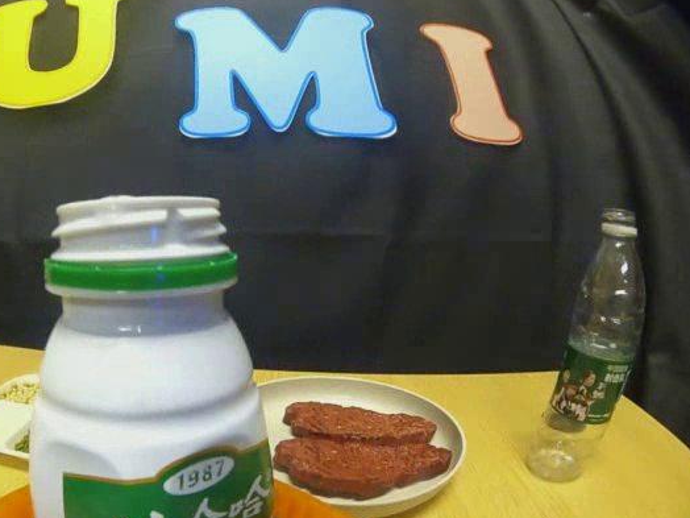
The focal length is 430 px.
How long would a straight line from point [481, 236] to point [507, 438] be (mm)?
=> About 439 mm
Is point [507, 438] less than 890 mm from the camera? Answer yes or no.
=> Yes
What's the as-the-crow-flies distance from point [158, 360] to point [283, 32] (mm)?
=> About 754 mm
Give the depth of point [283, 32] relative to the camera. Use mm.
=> About 659 mm
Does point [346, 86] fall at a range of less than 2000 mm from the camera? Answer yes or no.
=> Yes
